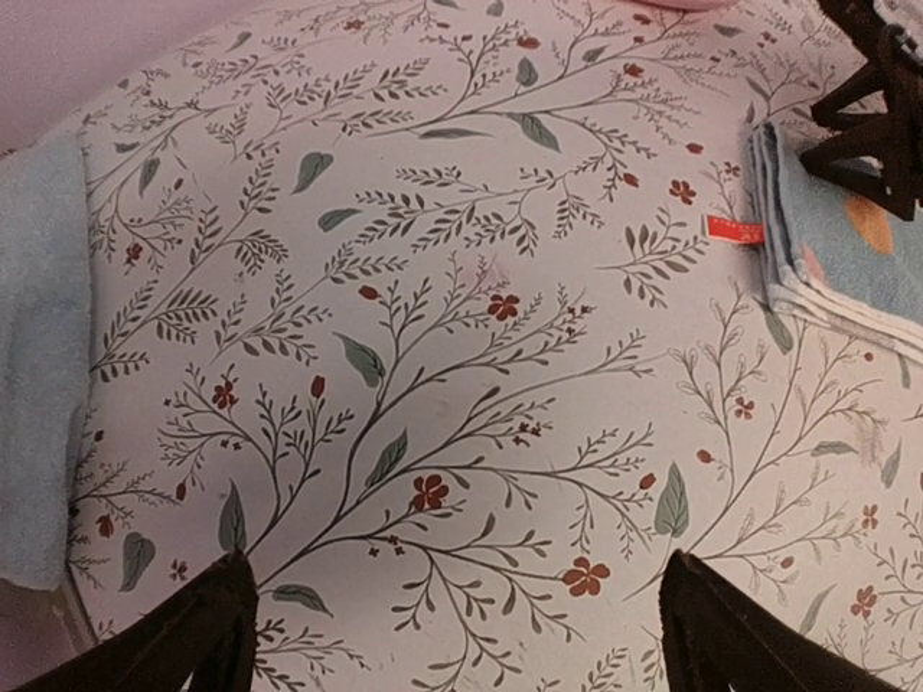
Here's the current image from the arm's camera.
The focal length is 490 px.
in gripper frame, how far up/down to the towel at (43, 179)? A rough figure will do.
3 inches up.
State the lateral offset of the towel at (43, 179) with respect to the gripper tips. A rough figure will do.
11 inches left.
